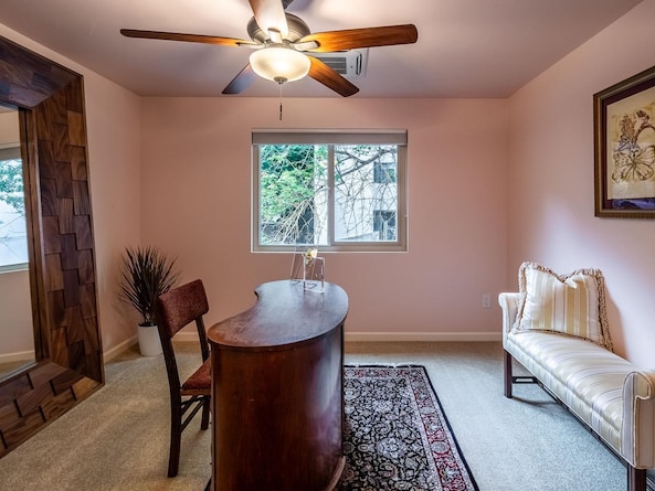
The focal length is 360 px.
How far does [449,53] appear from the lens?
2436mm

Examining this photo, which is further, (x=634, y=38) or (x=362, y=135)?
(x=362, y=135)

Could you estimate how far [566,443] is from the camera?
1.90 metres

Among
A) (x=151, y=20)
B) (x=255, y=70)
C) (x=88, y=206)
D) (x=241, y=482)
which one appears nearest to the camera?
(x=241, y=482)

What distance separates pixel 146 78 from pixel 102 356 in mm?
2219

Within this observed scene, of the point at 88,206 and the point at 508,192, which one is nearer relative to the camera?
the point at 88,206

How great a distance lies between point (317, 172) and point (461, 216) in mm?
1458

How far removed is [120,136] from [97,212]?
0.74 meters

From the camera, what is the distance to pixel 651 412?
1.28m

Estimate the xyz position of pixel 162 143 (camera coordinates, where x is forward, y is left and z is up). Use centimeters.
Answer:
(344, 156, 97)

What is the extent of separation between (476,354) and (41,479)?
3.01m

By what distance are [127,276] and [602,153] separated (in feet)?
12.3

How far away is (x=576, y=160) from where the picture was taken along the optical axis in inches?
95.5

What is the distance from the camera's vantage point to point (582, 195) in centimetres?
237

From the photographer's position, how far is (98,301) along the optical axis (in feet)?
9.31

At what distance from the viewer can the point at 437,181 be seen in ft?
11.2

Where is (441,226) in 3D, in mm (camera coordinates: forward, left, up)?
(3425, -1098, 181)

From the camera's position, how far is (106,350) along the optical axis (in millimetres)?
3059

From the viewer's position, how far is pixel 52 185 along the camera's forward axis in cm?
239

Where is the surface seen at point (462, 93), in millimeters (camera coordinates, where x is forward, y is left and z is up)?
(3214, -1222, 1380)

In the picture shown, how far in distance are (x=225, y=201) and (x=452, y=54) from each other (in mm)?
2268

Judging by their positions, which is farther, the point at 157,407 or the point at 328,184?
the point at 328,184

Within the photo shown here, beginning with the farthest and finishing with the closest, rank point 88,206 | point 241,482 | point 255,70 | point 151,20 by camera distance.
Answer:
1. point 88,206
2. point 151,20
3. point 255,70
4. point 241,482
